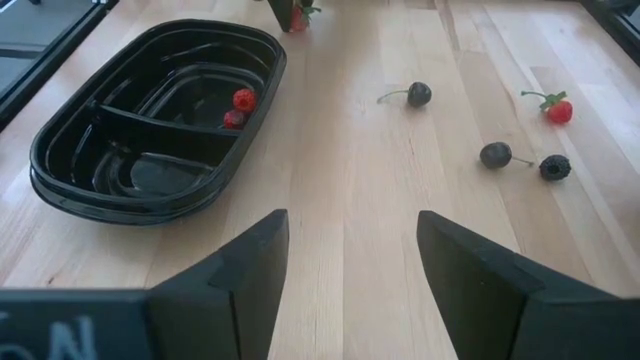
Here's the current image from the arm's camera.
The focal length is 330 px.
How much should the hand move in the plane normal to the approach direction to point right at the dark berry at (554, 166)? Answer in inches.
The alignment correction needed for the dark berry at (554, 166) in the tool frame is 8.0 inches right and 1.4 inches down.

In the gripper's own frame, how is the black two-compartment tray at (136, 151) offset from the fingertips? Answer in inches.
It's 6.9 inches left, 0.8 inches down and 7.1 inches forward in the gripper's frame.

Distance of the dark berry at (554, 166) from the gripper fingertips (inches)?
10.9 inches, roughly.

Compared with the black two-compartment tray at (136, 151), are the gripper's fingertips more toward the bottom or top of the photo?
The gripper's fingertips are nearer the bottom of the photo than the black two-compartment tray at (136, 151).

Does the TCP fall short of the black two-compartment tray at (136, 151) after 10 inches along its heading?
no

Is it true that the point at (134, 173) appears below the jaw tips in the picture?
No.

